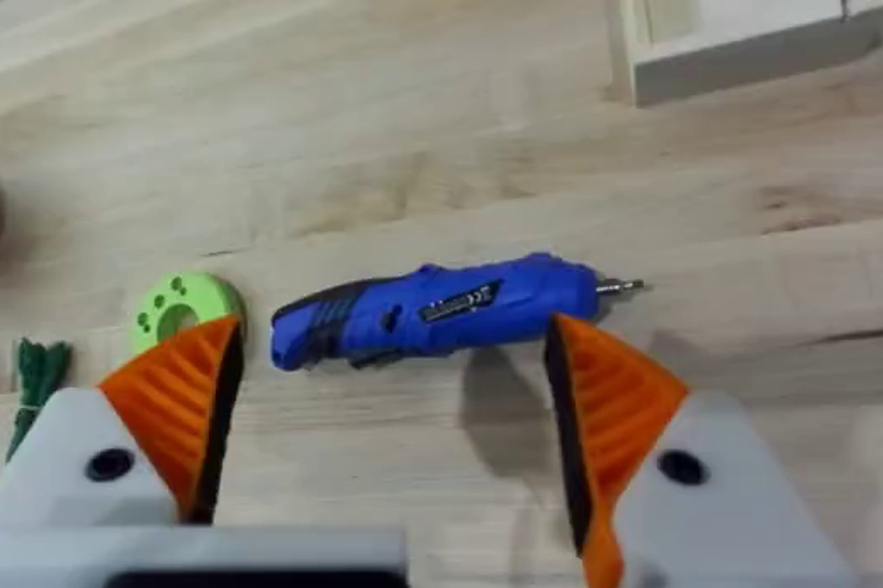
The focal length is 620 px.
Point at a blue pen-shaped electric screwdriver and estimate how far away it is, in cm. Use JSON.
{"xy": [437, 311], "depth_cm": 35.1}
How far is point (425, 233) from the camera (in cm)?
40.9
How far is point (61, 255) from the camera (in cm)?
53.5
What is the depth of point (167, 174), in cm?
50.6
